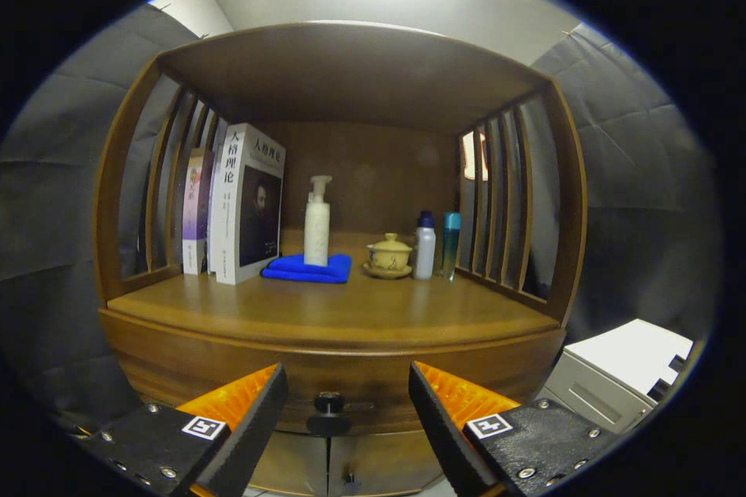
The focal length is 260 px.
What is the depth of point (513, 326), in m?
0.22
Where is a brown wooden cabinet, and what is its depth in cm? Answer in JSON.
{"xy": [339, 335], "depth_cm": 21.0}
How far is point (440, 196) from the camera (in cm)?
53.9
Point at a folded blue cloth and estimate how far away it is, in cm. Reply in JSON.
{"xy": [309, 269], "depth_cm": 39.7}
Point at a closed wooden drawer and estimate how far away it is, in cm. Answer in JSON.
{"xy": [339, 370], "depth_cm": 19.1}
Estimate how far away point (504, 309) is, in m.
0.28
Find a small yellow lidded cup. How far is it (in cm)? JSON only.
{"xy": [389, 255], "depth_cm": 42.2}
